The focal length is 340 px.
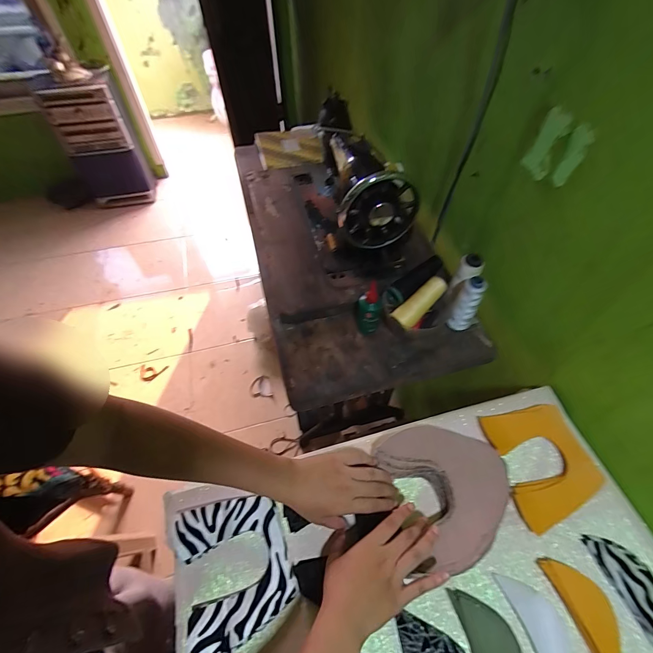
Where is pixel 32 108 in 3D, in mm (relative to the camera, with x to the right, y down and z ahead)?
(-1368, -1013, 1677)

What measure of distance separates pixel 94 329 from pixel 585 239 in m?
1.77

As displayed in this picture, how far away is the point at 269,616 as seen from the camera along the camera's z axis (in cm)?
37.9

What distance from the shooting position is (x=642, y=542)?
410 mm

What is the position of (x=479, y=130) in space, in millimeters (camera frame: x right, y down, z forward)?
(261, -332, 575)

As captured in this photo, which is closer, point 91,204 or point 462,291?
point 462,291

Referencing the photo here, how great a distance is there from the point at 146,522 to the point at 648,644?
47.97 inches

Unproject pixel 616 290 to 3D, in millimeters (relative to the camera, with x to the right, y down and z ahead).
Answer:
(369, -45, 415)

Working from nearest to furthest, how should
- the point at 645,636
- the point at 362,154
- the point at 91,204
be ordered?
the point at 645,636
the point at 362,154
the point at 91,204

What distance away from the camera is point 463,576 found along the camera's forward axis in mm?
400

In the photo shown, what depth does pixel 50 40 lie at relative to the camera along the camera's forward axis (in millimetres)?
1691

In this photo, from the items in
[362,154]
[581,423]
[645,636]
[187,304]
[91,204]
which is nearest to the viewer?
[645,636]

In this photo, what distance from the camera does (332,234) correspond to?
730mm

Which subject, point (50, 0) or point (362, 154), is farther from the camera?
point (50, 0)

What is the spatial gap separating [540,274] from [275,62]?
1922mm

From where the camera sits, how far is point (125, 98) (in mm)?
1932

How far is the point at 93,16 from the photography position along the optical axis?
5.545 ft

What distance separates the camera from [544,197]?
0.50 m

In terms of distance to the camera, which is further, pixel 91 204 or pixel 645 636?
pixel 91 204

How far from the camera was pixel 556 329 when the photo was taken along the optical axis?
52.2 cm

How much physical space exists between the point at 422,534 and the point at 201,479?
0.26m

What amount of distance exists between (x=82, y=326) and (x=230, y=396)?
793 millimetres

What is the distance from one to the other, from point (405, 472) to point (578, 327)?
331 millimetres
